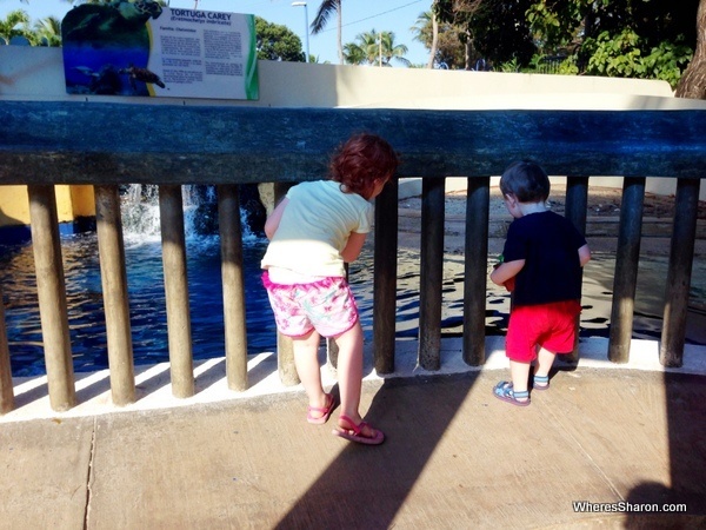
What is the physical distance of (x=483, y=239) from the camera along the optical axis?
9.36 ft

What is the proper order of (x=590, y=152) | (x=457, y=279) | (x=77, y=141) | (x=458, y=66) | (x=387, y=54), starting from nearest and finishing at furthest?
(x=77, y=141) < (x=590, y=152) < (x=457, y=279) < (x=458, y=66) < (x=387, y=54)

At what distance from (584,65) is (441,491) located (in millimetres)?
22544

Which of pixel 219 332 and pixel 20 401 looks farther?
pixel 219 332

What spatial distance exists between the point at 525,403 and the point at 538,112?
122 cm

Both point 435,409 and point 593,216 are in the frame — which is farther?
point 593,216

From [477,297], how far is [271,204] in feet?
29.6

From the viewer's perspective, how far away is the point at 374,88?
774 inches

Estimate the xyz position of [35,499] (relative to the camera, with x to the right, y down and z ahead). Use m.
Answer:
(-0.95, 0.71, 1.98)

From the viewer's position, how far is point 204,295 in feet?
21.5

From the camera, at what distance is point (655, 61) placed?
18.8 meters

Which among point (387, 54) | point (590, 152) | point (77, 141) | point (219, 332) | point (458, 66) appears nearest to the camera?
point (77, 141)

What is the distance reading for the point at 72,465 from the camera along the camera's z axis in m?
2.16

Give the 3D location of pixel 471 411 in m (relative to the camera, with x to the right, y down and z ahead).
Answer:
(0.46, 0.57, 2.58)

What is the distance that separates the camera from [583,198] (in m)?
2.88

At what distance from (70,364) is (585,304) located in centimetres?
416

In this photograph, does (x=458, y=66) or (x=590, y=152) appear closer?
(x=590, y=152)

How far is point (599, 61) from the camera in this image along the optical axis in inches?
770

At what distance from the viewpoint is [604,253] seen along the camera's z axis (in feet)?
24.0

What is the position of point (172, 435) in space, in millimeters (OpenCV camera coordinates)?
(-647, 609, 2367)

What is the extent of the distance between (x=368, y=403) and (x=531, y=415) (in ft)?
2.08

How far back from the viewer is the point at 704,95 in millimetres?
14070

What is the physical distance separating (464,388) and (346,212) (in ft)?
3.30
